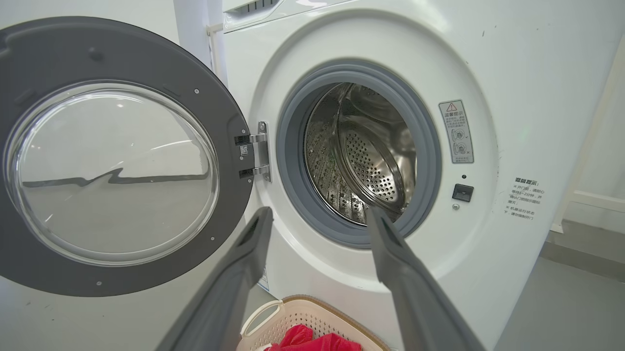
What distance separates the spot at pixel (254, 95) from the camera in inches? 19.6
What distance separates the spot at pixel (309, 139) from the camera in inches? 22.8
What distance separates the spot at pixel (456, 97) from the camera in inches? 11.4
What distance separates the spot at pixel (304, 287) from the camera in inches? 22.7
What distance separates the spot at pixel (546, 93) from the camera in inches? 8.9
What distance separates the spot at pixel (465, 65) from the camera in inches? 10.4
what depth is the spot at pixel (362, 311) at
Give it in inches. 18.5
